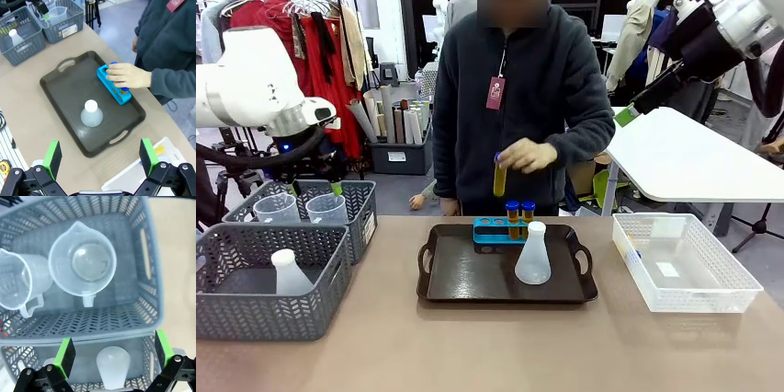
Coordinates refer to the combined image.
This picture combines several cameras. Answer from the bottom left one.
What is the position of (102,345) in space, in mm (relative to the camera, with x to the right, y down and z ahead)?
(12, 127, 347)

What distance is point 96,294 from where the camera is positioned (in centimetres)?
32.5

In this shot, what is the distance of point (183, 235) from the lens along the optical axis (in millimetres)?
286

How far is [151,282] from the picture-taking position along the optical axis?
21.8 centimetres

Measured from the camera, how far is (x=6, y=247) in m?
0.29

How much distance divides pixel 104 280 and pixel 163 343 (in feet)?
0.50

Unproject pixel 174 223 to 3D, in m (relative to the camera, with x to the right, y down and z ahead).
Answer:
(0.174, -0.163, 0.282)

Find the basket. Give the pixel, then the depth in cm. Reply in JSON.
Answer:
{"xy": [149, 257], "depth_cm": 20.7}

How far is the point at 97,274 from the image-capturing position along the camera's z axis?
1.021 ft

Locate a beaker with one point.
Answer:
(83, 263)

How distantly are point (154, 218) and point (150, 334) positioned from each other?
9.73 inches

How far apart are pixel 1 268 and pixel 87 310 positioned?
203 millimetres

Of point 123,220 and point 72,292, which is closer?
point 72,292

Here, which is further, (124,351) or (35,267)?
(124,351)

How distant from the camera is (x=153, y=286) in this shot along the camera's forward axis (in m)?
0.21

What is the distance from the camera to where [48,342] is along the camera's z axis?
21.7 cm

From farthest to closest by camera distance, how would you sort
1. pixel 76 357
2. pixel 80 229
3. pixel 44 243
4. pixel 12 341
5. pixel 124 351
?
pixel 76 357 > pixel 124 351 > pixel 44 243 > pixel 12 341 > pixel 80 229

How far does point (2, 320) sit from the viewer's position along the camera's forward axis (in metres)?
0.26

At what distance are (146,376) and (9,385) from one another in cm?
140.3
